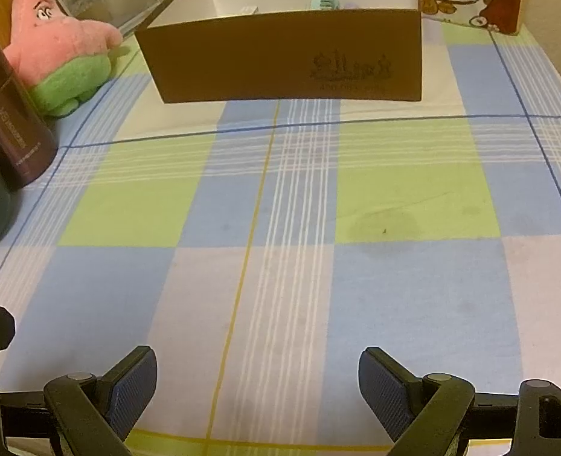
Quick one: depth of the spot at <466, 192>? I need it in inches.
Approx. 15.7 inches

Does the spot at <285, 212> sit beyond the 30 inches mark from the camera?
No

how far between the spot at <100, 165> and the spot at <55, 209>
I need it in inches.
Approx. 3.2 inches

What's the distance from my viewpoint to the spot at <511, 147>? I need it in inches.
Approx. 16.9 inches

